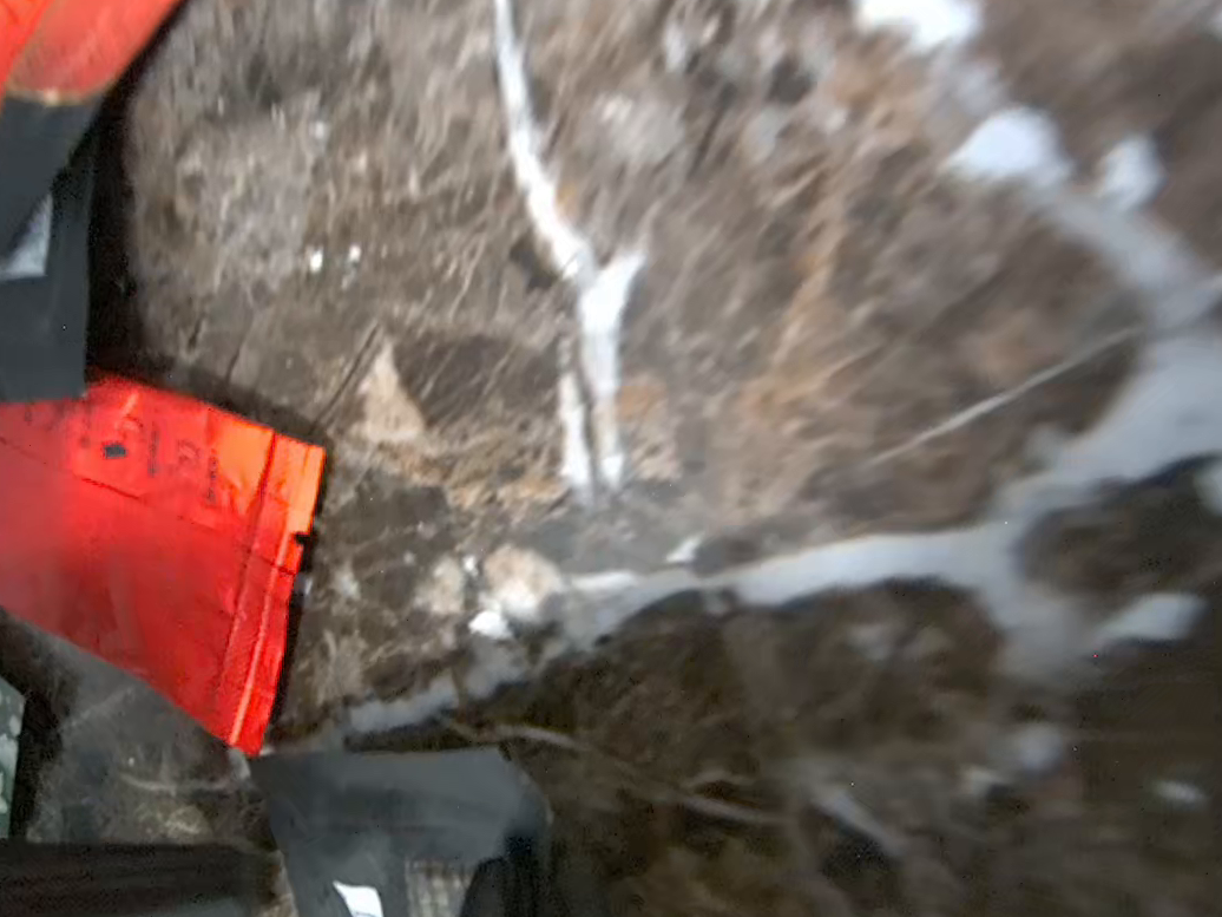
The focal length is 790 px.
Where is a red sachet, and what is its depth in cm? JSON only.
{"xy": [129, 508], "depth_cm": 14.7}
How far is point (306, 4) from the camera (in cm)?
13.2
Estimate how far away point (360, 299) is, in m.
0.131
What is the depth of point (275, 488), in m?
0.137
